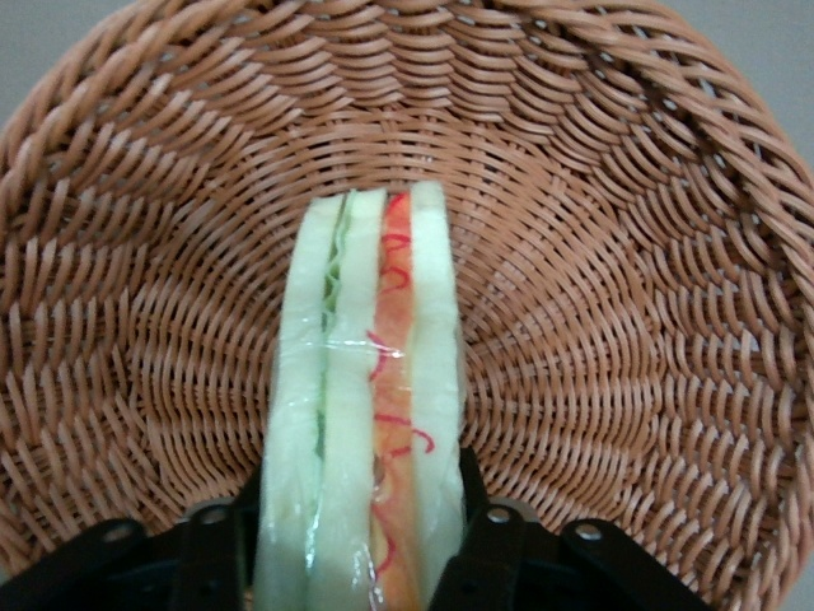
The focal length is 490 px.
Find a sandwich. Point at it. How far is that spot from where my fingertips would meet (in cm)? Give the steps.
Where the fingertips would meet: pixel (373, 470), depth ≈ 16.3 cm
Sandwich: pixel (364, 419), depth ≈ 11.8 cm
Forward = object depth - fingertip depth = 11.8 - 16.3 = -4.5 cm
Right of the fingertips ≈ 0.1 cm
Down from the fingertips ≈ -2.7 cm
Distance = √(forward² + right² + down²) = √((-4.5)² + 0.1² + (-2.7)²) = 5.2 cm
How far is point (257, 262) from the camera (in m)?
0.19
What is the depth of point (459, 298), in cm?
19.1
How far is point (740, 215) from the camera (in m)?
0.15
